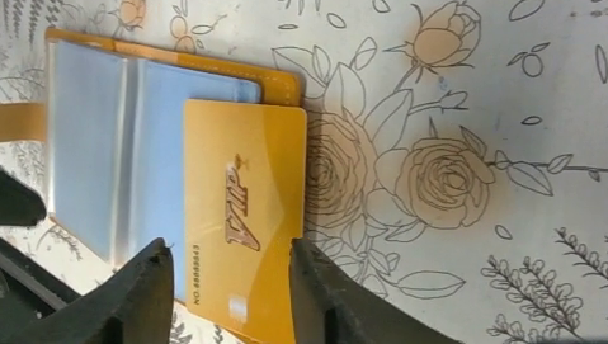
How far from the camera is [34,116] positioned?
0.897ft

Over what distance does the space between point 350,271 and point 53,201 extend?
0.174 m

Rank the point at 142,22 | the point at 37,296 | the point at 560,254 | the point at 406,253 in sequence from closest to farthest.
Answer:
the point at 560,254
the point at 406,253
the point at 142,22
the point at 37,296

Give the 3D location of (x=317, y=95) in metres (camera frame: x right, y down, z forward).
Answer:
(0.004, -0.025, 0.180)

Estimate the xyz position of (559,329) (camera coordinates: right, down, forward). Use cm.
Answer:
(6.3, 4.0, 14.6)

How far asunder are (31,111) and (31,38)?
0.045 m

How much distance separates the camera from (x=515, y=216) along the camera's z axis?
0.488ft

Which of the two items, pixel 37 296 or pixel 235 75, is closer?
pixel 235 75

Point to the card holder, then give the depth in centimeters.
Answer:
[109,138], 23.8 centimeters

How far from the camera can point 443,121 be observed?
0.514ft

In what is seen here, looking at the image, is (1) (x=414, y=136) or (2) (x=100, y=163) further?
(2) (x=100, y=163)

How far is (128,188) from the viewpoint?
0.234 metres

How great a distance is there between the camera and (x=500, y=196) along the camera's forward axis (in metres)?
0.150

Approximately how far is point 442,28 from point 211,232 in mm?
107

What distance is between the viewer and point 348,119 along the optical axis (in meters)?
0.174

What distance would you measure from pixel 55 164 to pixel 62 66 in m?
0.050

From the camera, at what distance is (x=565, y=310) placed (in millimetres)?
144

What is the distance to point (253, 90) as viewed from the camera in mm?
181
